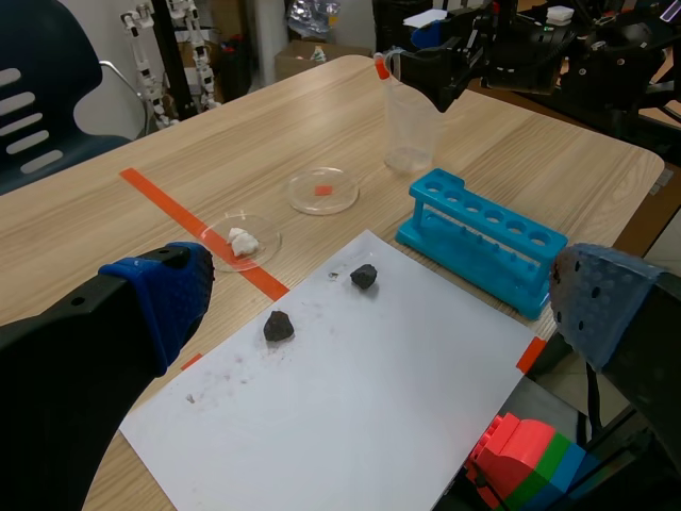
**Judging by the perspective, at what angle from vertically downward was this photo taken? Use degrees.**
46

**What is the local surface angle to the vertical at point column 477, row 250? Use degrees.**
86

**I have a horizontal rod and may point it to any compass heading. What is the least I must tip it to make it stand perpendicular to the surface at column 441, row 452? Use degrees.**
89

